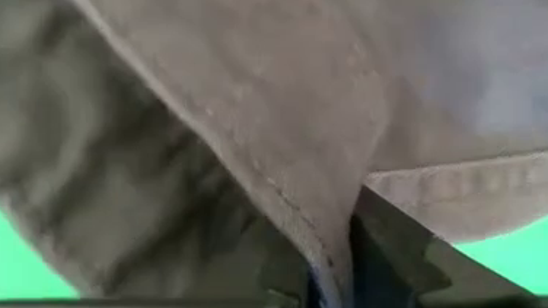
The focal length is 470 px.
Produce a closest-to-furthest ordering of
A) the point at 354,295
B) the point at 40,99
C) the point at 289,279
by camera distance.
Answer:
the point at 289,279
the point at 354,295
the point at 40,99

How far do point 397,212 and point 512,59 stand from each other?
0.08 m

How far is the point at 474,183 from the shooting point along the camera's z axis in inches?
5.95

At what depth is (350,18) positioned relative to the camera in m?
0.14

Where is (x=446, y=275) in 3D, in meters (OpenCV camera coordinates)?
(0.023, 0.016, 0.064)

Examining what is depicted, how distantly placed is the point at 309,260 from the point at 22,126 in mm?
89

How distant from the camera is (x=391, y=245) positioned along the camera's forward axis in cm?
7.3

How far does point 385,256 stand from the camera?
71 millimetres

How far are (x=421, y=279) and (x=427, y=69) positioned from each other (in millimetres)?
91

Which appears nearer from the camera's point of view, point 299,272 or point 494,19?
point 299,272

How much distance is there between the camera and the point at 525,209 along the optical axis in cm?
15.9

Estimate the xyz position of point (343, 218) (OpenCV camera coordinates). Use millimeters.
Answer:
(13, 12, 89)

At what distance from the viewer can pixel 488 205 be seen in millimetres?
155

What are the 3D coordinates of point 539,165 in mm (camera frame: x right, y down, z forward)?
(87, 4, 155)

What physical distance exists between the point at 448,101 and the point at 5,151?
12.5 centimetres

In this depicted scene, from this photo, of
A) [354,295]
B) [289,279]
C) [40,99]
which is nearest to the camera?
[289,279]

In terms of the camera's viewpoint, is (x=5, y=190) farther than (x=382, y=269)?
Yes

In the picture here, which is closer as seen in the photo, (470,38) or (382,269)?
(382,269)

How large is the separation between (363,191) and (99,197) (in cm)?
7.5

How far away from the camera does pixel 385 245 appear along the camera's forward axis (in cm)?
7.3

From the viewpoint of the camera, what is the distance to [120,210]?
0.13 m

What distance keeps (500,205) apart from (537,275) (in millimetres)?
35

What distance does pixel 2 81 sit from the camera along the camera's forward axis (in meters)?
0.12
